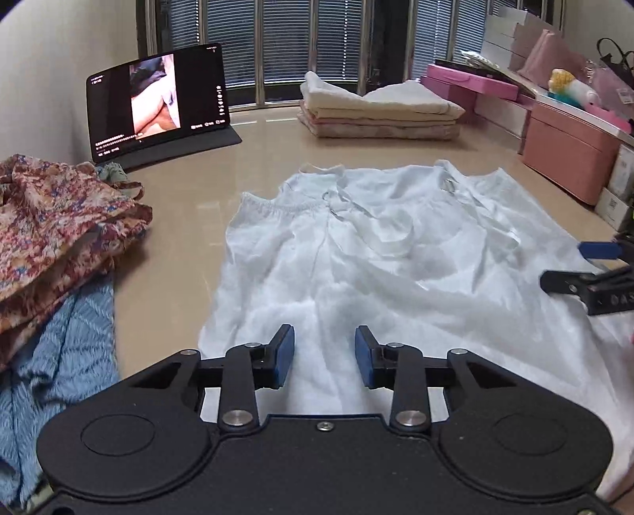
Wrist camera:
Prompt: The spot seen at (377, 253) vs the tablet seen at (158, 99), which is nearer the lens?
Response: The spot seen at (377, 253)

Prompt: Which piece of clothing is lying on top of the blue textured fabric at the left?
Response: The floral reddish garment

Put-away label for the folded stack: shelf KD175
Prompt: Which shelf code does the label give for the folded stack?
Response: KD175

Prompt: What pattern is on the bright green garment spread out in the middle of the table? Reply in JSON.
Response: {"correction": "The garment spread out in the middle is white, not bright green", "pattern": "none, it looks plain"}

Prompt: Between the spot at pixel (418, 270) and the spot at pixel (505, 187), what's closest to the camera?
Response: The spot at pixel (418, 270)

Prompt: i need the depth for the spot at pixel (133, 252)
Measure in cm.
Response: 22.6 cm

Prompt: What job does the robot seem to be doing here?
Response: Folding clothes

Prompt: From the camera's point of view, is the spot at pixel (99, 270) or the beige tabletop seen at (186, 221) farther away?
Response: The beige tabletop seen at (186, 221)

